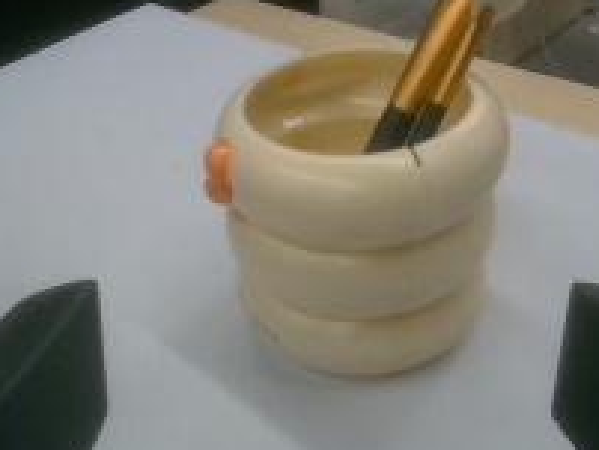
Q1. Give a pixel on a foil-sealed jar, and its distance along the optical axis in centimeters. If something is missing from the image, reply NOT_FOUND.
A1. NOT_FOUND

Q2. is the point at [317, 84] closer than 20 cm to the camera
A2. no

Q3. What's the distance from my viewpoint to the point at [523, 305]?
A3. 28.3 cm

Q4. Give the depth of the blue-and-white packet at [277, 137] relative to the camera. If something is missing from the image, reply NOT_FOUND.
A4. NOT_FOUND

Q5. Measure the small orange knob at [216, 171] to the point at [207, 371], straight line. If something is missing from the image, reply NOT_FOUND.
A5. 9.1 cm

